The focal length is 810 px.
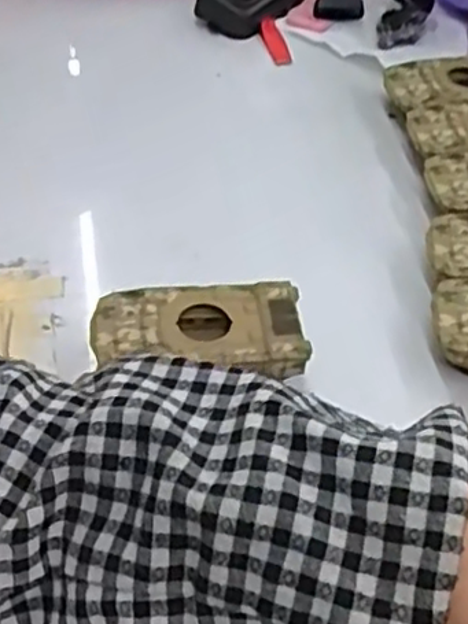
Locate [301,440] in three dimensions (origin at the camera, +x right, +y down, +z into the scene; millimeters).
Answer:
(19, 37, 231)

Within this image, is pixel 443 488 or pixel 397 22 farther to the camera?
pixel 397 22

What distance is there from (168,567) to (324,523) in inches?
1.84

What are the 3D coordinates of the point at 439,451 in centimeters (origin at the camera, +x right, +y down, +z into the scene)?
(5.5, 3.8, 22.2)

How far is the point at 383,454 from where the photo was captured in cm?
22.0

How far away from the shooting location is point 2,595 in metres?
0.234

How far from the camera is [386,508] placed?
215mm

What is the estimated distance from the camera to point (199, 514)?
8.62 inches

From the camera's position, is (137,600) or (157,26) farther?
(157,26)

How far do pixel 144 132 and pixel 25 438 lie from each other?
0.420 m

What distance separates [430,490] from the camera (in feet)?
0.704

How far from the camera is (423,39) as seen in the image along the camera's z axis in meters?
0.610

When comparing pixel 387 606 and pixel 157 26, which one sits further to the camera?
pixel 157 26

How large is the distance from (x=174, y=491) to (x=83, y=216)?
464mm

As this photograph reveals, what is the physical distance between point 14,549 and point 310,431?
9.3 cm

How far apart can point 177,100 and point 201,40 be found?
0.047m

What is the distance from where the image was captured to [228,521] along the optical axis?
0.217 meters

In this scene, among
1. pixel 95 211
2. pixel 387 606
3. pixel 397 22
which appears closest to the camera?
pixel 387 606

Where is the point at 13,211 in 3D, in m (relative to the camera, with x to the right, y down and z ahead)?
(-0.173, -0.077, 0.621)

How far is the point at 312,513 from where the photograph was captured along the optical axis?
21.7cm

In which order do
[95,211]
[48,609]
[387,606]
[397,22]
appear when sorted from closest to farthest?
[387,606] < [48,609] < [397,22] < [95,211]

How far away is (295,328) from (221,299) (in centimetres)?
3.9

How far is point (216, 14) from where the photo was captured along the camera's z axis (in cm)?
62.0
